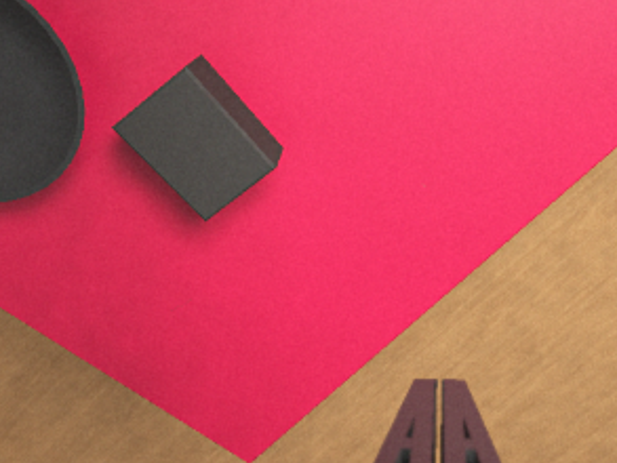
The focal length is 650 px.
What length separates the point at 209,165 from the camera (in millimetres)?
322

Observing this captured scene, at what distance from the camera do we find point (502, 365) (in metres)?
1.44

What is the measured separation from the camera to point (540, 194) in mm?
349

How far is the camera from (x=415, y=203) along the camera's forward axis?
0.36m

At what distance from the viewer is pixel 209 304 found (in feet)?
1.29
